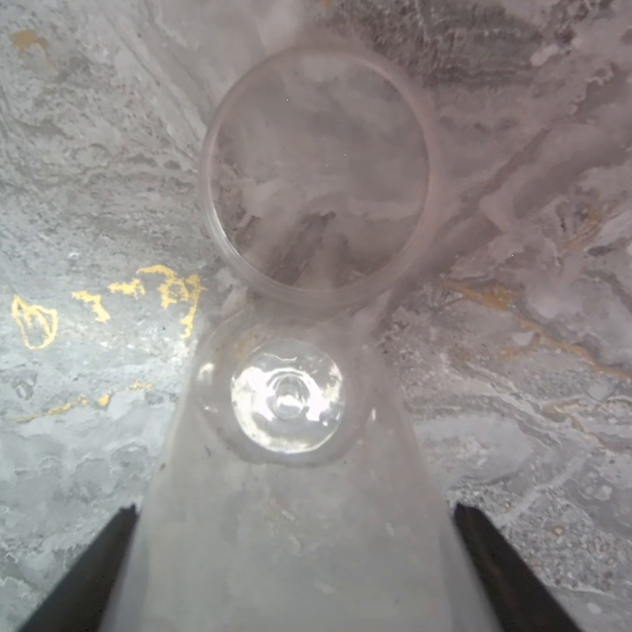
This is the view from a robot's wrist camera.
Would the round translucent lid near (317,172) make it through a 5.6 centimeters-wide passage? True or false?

false

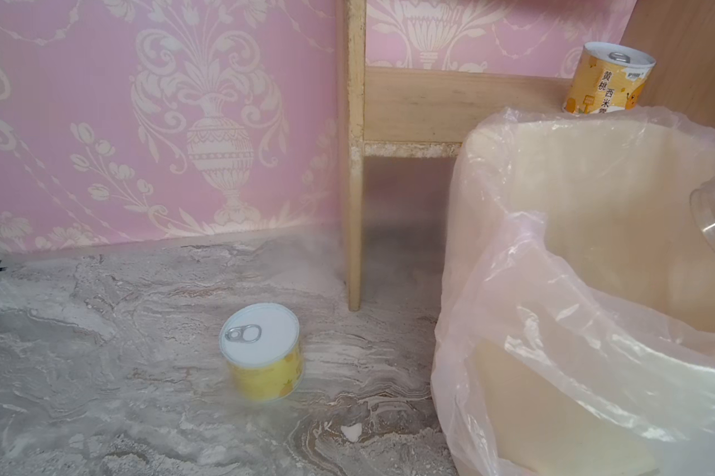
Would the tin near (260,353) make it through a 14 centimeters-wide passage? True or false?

true

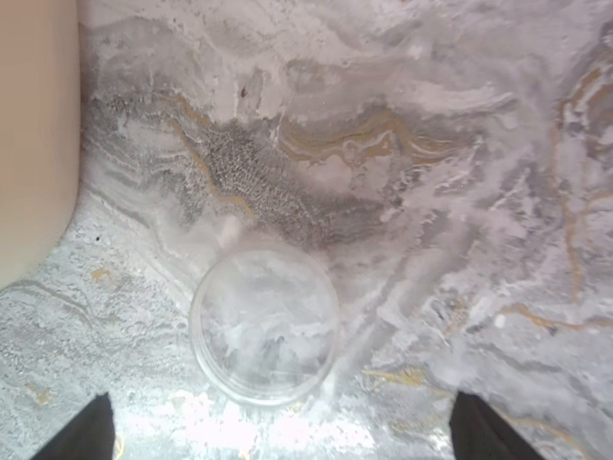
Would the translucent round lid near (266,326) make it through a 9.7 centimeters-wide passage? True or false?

true

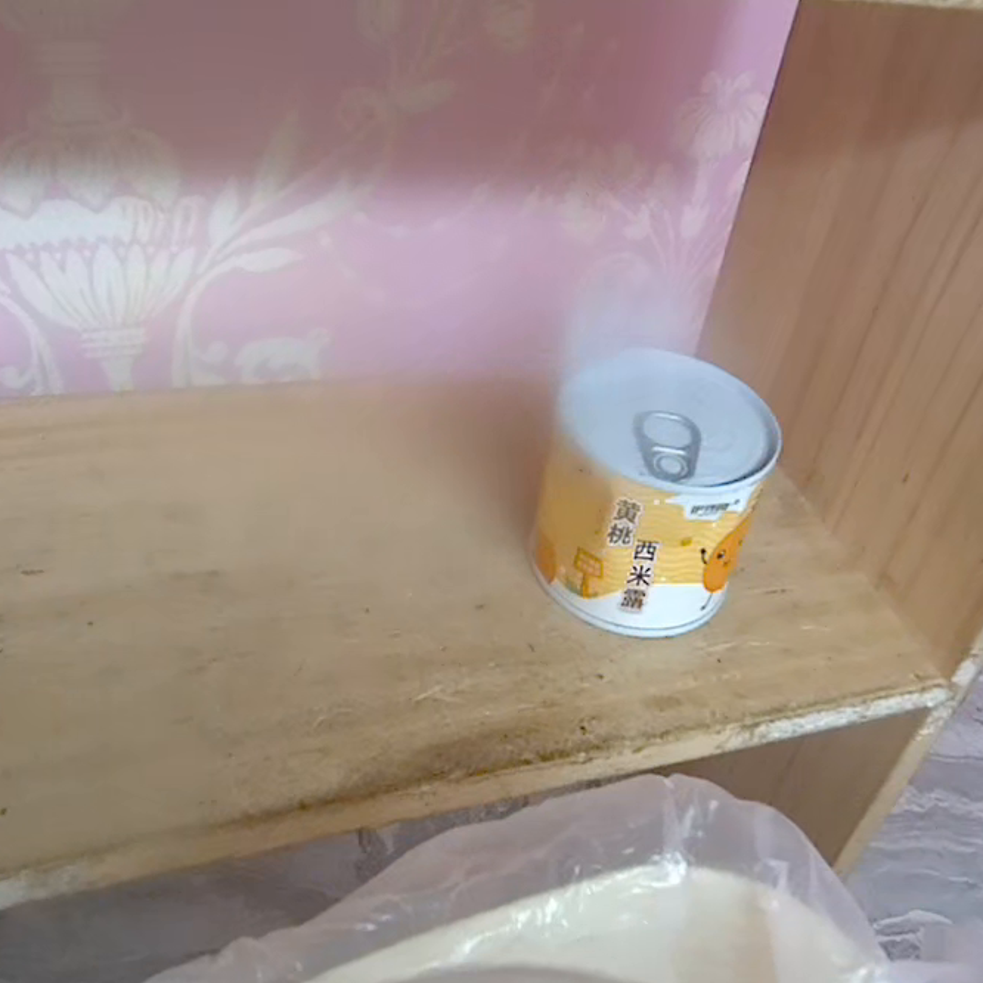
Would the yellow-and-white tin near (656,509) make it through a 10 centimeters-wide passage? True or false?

true

